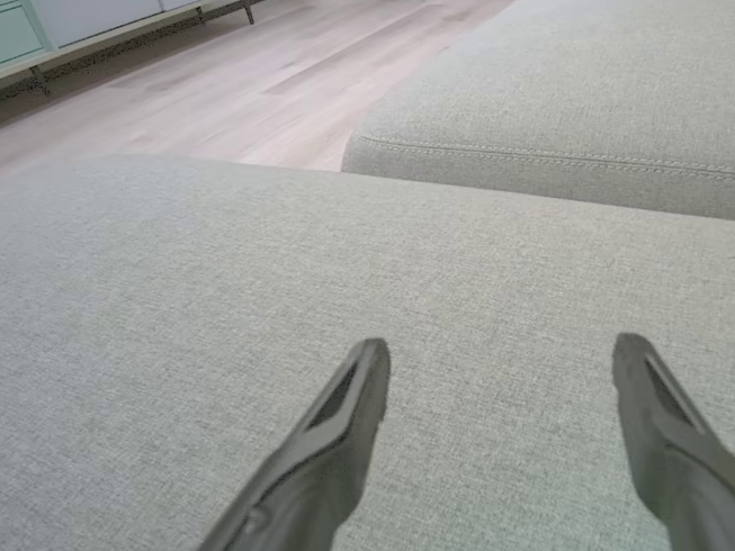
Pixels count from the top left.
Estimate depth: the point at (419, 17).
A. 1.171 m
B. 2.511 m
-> B
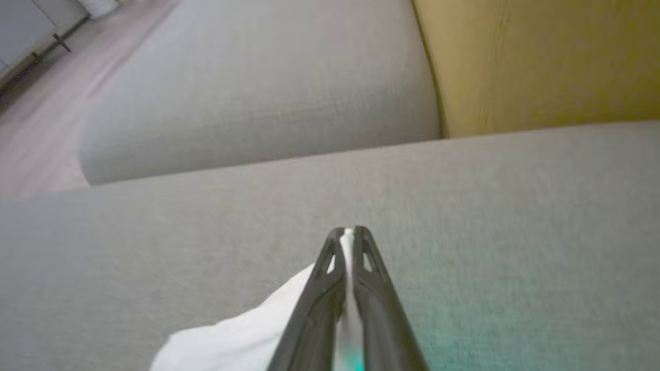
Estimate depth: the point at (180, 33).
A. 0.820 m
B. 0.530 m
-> B
